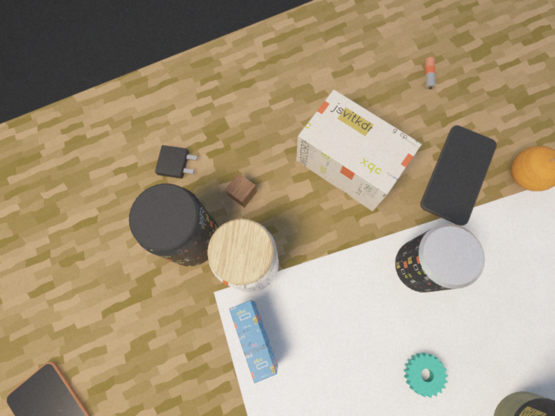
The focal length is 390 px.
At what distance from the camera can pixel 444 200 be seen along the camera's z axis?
561 millimetres

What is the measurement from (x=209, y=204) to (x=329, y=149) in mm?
196

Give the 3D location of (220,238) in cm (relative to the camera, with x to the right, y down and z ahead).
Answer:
(-6.3, 3.4, 43.3)

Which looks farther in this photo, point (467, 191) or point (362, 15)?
point (362, 15)

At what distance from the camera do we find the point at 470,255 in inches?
17.32

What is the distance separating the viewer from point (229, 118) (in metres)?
0.611

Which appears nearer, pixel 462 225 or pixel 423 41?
pixel 462 225

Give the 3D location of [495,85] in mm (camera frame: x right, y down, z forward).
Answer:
(343, -192, 615)

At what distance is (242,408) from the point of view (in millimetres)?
507

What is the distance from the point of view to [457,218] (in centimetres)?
55.4

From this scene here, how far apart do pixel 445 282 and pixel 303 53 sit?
0.418 metres

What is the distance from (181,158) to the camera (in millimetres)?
581

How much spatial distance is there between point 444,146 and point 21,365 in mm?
668

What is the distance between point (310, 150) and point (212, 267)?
0.206 meters

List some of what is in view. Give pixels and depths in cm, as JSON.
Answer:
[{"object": "box", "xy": [354, 150], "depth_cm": 49.9}, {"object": "gear", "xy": [433, 378], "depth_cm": 49.6}, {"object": "battery", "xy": [430, 73], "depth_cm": 60.8}, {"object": "plug", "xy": [173, 161], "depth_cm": 58.0}]

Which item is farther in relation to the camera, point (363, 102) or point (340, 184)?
point (363, 102)

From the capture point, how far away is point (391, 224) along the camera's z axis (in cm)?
56.3

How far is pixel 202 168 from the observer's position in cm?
59.1
